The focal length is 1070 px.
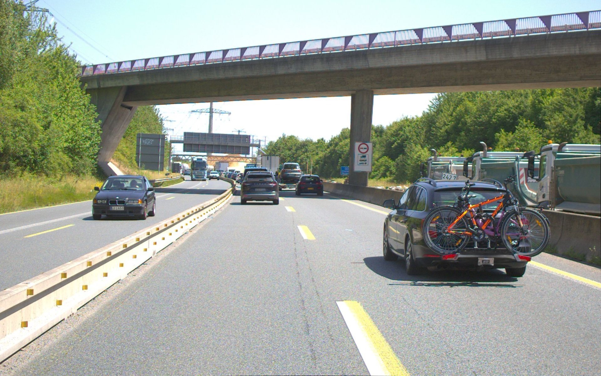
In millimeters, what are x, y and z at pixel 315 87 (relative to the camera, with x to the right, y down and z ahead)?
(1280, -7015, 78509)

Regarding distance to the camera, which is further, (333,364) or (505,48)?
(505,48)

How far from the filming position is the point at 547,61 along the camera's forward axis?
60.9 meters

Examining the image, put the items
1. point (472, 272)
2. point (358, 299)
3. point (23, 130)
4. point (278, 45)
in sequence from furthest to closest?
1. point (278, 45)
2. point (23, 130)
3. point (472, 272)
4. point (358, 299)

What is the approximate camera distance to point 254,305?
12.3 metres

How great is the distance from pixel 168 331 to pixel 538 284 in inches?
263

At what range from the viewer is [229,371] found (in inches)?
326

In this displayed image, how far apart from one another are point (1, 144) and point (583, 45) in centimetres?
2926

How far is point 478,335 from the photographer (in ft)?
33.4

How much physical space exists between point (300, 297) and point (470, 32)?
165ft

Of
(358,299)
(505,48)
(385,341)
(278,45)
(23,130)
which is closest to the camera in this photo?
(385,341)

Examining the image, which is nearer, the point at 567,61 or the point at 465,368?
the point at 465,368

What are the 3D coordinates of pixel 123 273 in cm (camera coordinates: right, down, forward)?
(-237, 120, 1453)

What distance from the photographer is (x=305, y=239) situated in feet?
79.1

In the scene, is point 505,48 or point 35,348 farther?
point 505,48

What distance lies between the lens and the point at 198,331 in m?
10.2

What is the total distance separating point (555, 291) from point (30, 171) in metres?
46.9

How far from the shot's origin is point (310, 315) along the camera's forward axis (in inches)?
451

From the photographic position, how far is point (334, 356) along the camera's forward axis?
353 inches

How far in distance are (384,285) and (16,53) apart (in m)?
42.5

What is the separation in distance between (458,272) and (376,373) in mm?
6682

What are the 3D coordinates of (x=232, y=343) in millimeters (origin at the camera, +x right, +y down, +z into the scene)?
(-590, 1412, 9579)

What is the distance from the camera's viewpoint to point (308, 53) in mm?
73461
